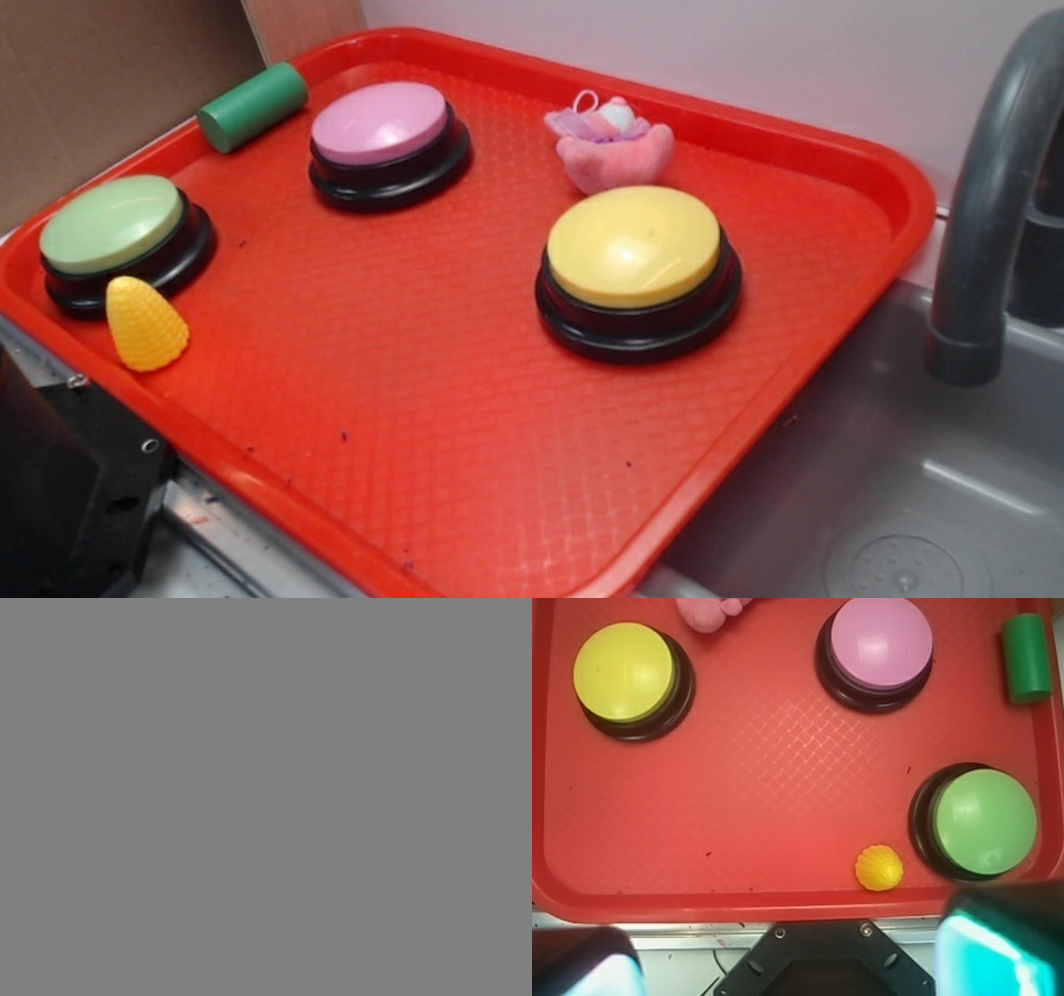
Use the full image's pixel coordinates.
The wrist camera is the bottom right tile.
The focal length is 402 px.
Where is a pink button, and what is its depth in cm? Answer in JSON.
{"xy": [879, 646], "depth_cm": 27.8}
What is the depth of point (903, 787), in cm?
30.5
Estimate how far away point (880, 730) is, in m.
0.308
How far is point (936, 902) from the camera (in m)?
0.287
